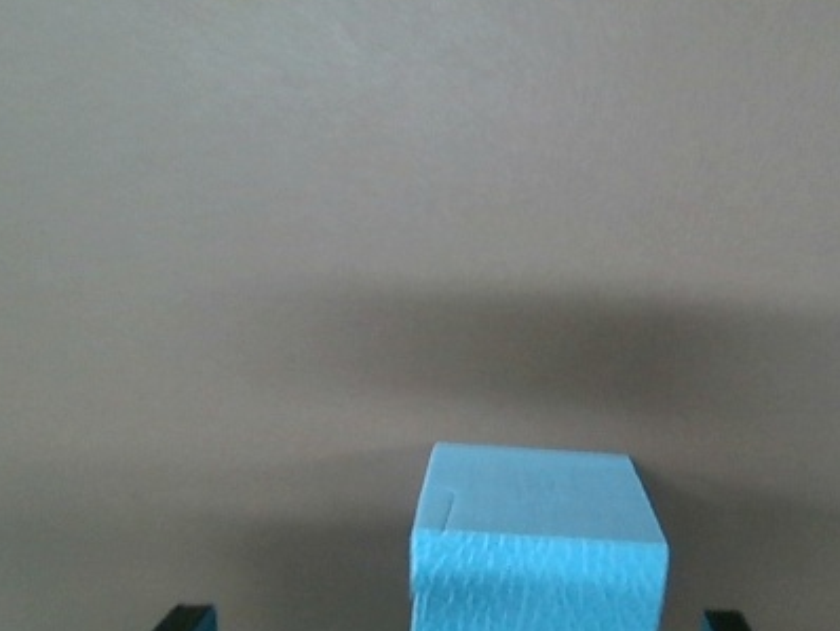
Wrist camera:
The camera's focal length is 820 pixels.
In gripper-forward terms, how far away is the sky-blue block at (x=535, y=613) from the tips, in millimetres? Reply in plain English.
Only counting the approach direction, the sky-blue block at (x=535, y=613) is forward of the fingertip plane by 17 millimetres.
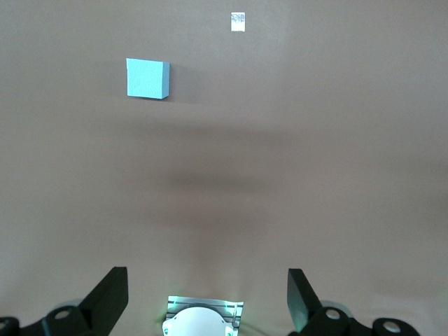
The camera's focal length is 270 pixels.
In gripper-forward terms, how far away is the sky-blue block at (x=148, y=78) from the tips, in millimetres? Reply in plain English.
Only counting the approach direction, the sky-blue block at (x=148, y=78) is forward of the fingertip plane by 307 millimetres.
